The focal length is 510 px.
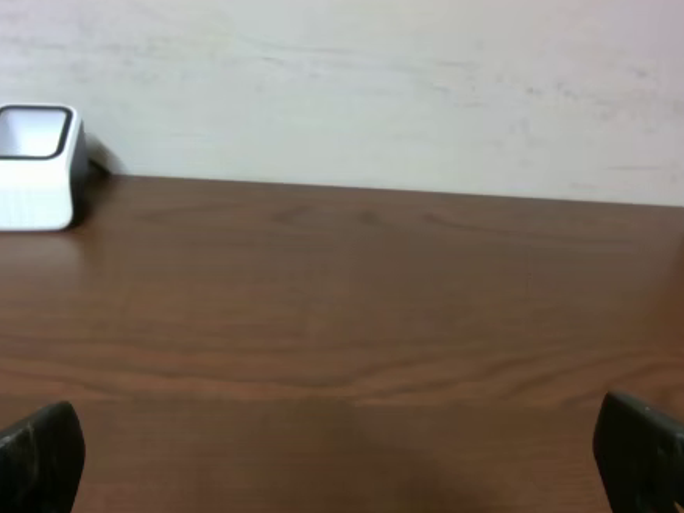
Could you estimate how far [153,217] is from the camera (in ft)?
1.68

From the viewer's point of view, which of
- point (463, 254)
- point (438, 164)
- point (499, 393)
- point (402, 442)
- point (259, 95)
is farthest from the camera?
point (438, 164)

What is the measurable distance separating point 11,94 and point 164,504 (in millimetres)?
498

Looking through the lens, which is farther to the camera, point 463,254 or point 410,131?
point 410,131

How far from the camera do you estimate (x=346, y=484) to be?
0.27 metres

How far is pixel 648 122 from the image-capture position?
0.61 meters

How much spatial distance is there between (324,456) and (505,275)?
10.61 inches

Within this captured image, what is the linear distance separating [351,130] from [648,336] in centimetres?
36.4

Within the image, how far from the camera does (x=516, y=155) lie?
62.2cm

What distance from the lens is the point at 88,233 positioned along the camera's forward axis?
18.59 inches

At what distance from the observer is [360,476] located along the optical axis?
27.4 cm

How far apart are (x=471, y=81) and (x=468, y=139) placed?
0.218 feet

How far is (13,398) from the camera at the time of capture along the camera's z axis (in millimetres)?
296

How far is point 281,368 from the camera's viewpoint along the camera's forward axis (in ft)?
1.12

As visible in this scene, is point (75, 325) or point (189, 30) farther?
point (189, 30)

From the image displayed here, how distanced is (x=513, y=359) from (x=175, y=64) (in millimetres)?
447

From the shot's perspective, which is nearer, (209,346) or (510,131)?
(209,346)

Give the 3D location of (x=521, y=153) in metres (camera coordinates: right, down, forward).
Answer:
(0.218, -0.125, 0.621)

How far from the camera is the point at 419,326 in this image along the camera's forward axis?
0.40m

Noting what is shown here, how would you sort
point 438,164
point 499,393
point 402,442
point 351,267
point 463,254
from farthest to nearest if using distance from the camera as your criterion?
point 438,164 > point 463,254 > point 351,267 > point 499,393 > point 402,442

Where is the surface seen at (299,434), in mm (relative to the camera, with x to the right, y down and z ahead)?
(-25, 105, 296)

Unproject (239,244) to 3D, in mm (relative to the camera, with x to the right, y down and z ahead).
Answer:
(-98, -12, 481)

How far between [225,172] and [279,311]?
10.50 inches
